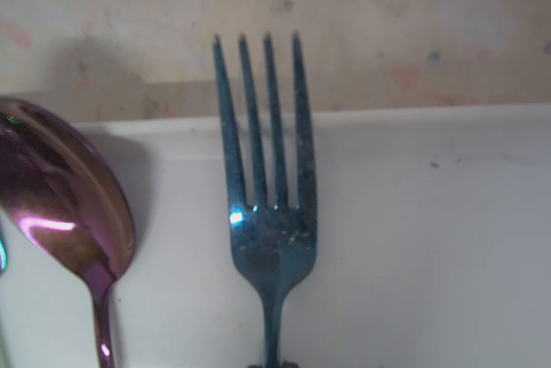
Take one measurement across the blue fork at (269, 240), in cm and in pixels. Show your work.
Actual size ≈ 2.2 cm
Edges: (231, 244), (316, 236)
Size in the image = √((316 - 231)² + (244 - 236)²) = 85 px
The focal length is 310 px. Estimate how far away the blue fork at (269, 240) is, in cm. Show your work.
Distance = focal length × actual size / size in the image = 310 × 2.2 / 85 = 8.0 cm
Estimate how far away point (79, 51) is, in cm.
8.3
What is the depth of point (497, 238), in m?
0.078
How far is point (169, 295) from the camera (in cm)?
9.1
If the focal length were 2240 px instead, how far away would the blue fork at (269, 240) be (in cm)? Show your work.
Distance = focal length × actual size / size in the image = 2240 × 2.2 / 85 = 58.0 cm
